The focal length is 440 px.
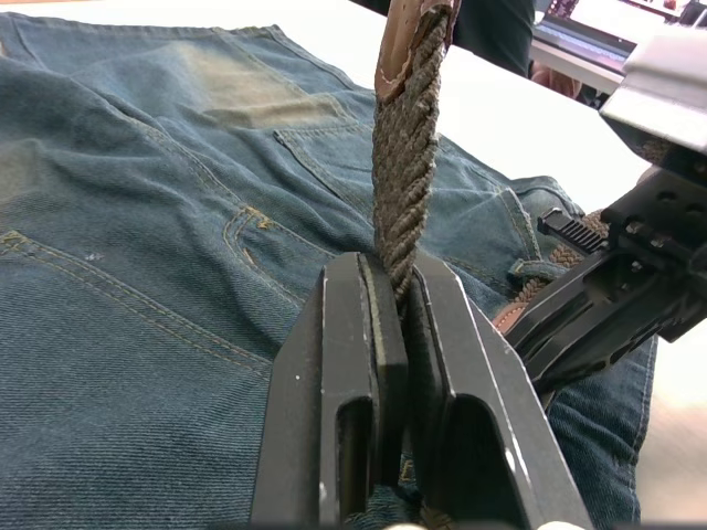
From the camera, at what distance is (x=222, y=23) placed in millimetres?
511

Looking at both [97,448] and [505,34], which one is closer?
[97,448]

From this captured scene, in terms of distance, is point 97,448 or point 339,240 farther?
point 339,240

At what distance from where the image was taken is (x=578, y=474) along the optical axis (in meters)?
0.175

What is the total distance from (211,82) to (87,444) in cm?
32.1

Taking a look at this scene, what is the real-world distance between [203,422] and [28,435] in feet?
0.178

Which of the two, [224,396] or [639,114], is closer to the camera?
[639,114]

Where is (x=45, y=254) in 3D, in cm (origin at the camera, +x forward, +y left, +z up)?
(19.5, 13.7, 0.3)

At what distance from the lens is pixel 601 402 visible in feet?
0.657

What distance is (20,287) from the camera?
0.590 feet

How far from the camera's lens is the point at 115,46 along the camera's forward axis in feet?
1.243

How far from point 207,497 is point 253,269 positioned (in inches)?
3.95

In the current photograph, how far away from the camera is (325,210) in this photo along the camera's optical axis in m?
0.267

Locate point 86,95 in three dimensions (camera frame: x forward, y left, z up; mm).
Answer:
(259, 158, 99)

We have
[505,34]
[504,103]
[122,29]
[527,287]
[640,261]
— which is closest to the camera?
[640,261]

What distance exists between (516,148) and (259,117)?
0.891ft

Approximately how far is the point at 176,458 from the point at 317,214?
15.1 cm

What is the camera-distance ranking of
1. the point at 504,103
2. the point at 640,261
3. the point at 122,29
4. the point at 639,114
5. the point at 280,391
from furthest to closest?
the point at 504,103
the point at 122,29
the point at 640,261
the point at 639,114
the point at 280,391

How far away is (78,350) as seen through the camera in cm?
16.8

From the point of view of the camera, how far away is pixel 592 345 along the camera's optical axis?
0.156m

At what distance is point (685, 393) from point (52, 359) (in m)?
0.317

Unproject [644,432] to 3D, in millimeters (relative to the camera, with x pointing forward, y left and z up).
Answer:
(195, -133, -77)

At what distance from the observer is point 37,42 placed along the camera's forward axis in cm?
33.9
